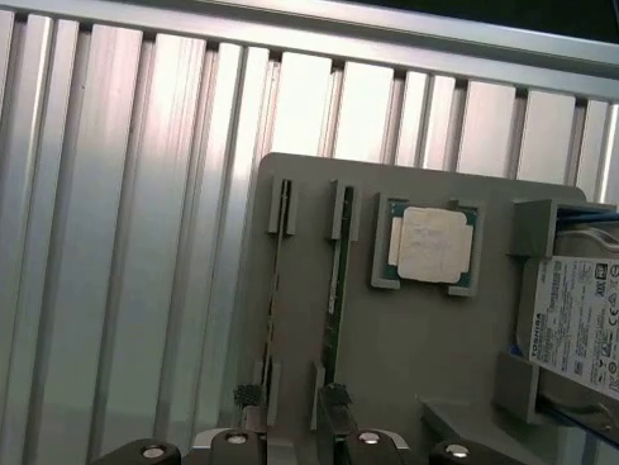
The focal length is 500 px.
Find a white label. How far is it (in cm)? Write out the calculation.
Pixel: (586, 294)
Opposite edges: (575, 380), (589, 258)
Size in pixels = sqrt((589 - 575)**2 + (380 - 258)**2) = 123 px
Actual size ~ 6.1 cm
Depth = focal length * actual size / size in pixels = 500 * 6.1 / 123 = 24.8 cm
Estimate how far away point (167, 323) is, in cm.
31.0
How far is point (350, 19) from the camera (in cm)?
31.1
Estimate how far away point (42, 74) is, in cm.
30.7
